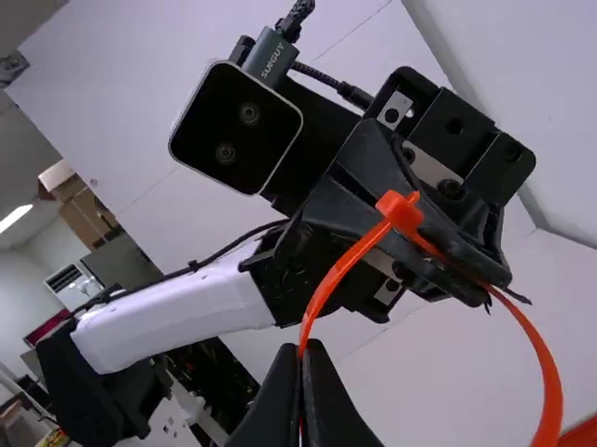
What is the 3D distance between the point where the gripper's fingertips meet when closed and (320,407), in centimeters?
3.4

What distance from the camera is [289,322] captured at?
260 millimetres

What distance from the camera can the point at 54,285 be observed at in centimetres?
491.6

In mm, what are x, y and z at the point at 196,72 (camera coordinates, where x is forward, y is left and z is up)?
(758, 215, 325)

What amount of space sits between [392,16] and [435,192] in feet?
2.476

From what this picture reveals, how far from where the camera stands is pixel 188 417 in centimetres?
110.7

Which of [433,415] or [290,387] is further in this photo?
[433,415]

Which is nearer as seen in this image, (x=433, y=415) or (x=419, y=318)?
(x=433, y=415)

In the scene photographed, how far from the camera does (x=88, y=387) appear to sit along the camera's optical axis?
30.7 cm

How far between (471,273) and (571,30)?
57.7 cm

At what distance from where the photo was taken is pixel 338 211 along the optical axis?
0.126m

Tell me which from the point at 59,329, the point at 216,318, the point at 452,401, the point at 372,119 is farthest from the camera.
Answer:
the point at 452,401

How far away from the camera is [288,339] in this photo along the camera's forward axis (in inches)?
35.57

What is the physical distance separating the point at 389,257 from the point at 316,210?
35 millimetres

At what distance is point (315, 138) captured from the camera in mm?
163

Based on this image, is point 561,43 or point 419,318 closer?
point 561,43

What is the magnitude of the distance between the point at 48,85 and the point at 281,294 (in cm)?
80.1

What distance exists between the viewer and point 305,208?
0.149 meters

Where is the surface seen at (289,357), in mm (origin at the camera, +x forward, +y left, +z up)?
(81, 2, -29)

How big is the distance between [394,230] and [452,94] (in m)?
0.083

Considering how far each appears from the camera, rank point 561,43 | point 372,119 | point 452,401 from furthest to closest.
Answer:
point 452,401 → point 561,43 → point 372,119

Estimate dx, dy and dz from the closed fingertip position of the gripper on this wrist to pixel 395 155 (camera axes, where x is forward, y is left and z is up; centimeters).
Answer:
(2.3, -3.0, 5.8)

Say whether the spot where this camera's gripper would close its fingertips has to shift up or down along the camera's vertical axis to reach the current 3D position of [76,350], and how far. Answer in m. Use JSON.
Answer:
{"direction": "down", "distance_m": 0.070}

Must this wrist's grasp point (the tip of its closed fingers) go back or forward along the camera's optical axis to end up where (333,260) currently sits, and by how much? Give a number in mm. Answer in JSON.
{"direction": "forward", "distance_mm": 63}

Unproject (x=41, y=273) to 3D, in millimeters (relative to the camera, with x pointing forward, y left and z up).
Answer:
(4799, 3422, -605)

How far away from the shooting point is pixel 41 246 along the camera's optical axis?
4.785 m

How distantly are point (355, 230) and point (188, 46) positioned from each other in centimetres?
77.6
